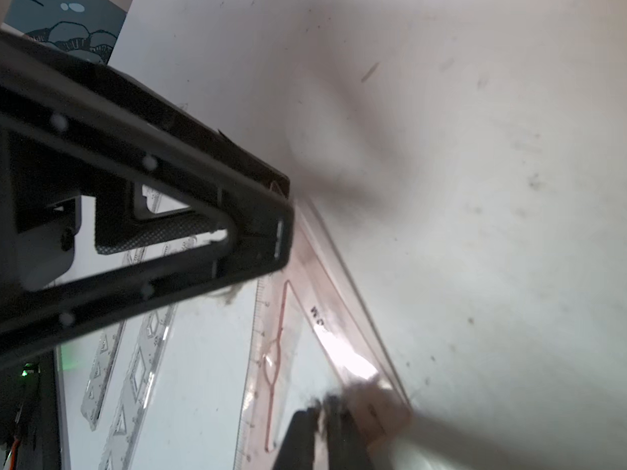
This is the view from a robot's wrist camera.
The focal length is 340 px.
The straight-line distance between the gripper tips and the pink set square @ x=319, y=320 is 3.0 cm.
